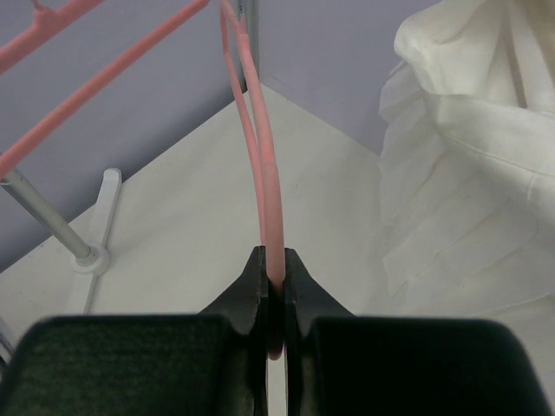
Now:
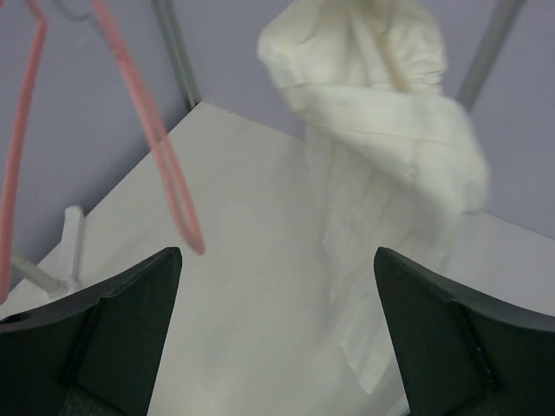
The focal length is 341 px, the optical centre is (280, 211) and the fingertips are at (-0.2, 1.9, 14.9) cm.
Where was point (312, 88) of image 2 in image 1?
[474, 104]
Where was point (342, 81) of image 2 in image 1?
[482, 97]
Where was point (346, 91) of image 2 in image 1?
[526, 114]
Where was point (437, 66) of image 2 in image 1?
out of view
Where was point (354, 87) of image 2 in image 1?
[533, 114]
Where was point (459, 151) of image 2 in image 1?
out of view
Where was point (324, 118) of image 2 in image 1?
[483, 142]
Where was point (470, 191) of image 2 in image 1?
out of view
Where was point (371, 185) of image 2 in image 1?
[484, 224]
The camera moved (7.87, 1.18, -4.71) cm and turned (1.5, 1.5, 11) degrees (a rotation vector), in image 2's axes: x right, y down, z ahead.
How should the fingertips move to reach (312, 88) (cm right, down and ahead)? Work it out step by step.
Same point in image 1: (474, 104)
Lens distortion: small
With the camera's turn undone = (474, 104) rotated by (-1.5, -1.5, -11) degrees = (438, 82)
Disparity in x = 438 - 312 = 126 px
Pixels from centre = 438 - 280 = 158 px
Depth = (focal length · move right - pixels from centre · move ahead) / disparity = (341 · 7.87 - 158 · (-4.71)) / 126 = (2683.67 - (-744.18)) / 126 = 3427.85 / 126 = 27.2 cm
Right of the camera = (x - centre x) · depth / focal length = (312 - 280) · 27.2 / 341 = 2.6 cm
Down from the camera = (y - centre y) · depth / focal length = (88 - 211) · 27.2 / 341 = -9.8 cm
Offset = (right, down, depth) - fingertips = (2.6, -9.8, 27.2) - (-0.2, 1.9, 14.9) = (2.8, -11.7, 12.3) cm
Would the fingertips close on that exact spot? no
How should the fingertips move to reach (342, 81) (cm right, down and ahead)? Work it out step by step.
Same point in image 1: (482, 97)
Lens distortion: small
With the camera's turn undone = (482, 97) rotated by (-1.5, -1.5, -11) degrees = (444, 74)
Disparity in x = 444 - 342 = 102 px
Pixels from centre = 444 - 280 = 164 px
Depth = (focal length · move right - pixels from centre · move ahead) / disparity = (341 · 7.87 - 164 · (-4.71)) / 102 = (2683.67 - (-772.44)) / 102 = 3456.11 / 102 = 33.9 cm
Right of the camera ≈ 6.2 cm
Down from the camera ≈ -13.1 cm
Offset = (right, down, depth) - fingertips = (6.2, -13.1, 33.9) - (-0.2, 1.9, 14.9) = (6.4, -15.0, 19.0) cm
Would the fingertips close on that exact spot? no
